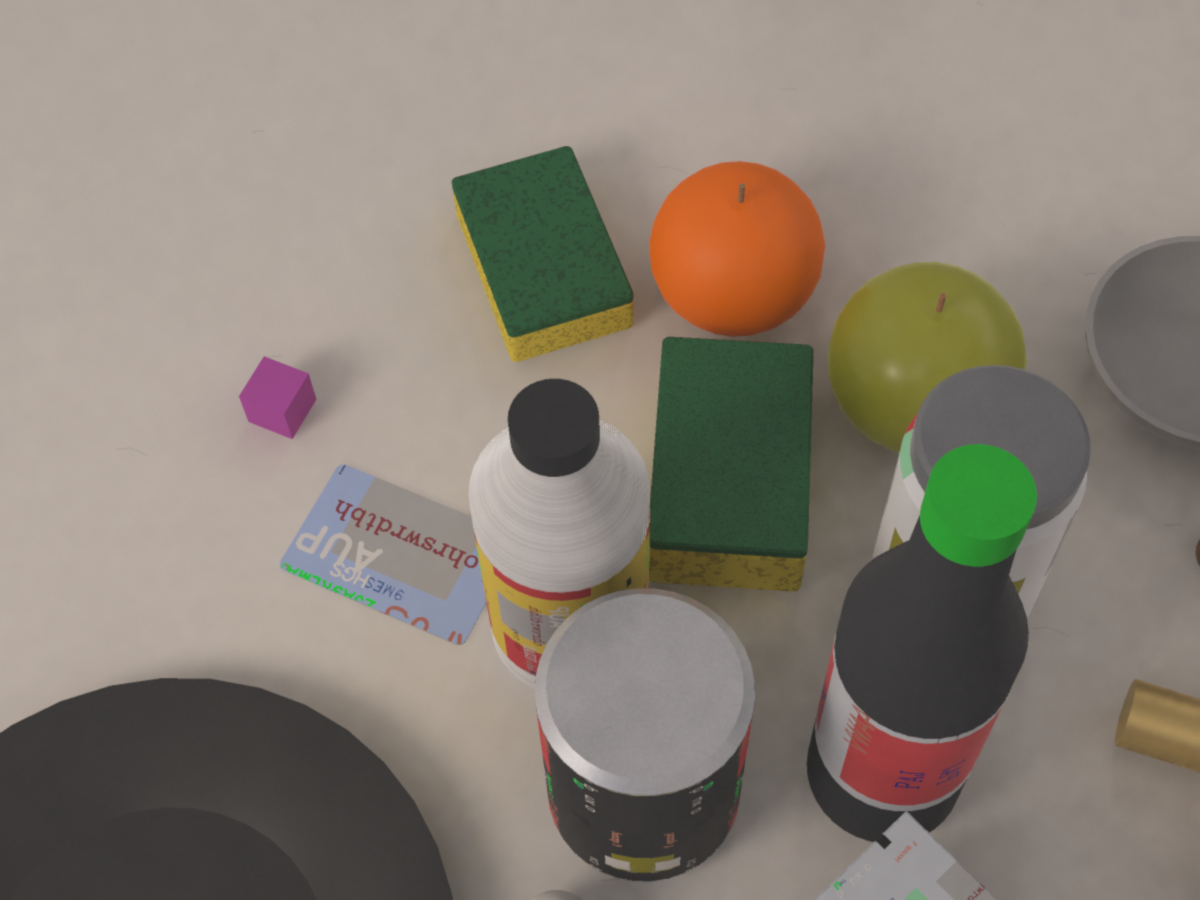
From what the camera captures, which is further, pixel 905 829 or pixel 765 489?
pixel 765 489

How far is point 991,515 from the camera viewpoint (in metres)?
0.503

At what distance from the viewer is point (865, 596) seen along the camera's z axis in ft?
1.888

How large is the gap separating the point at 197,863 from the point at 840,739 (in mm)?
249

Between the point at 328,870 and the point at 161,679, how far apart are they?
0.101 meters

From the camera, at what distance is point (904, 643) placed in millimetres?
560

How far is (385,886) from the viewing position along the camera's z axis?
67.8cm

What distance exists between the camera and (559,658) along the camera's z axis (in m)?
0.615

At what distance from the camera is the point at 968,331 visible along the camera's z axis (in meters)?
0.719

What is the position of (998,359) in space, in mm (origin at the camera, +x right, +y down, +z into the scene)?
(157, -36, 722)

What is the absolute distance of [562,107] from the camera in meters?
0.870

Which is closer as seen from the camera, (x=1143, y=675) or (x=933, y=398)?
(x=933, y=398)

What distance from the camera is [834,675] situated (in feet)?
2.011

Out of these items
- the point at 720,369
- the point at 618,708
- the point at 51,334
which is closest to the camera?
the point at 618,708

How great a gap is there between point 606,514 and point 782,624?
148 mm

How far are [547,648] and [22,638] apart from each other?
0.816 ft

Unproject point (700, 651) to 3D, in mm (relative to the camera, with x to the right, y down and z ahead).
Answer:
(34, 68, 615)

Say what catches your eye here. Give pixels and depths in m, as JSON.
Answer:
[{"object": "cube", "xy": [278, 397], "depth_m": 0.770}, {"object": "bottle", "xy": [925, 651], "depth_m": 0.557}]
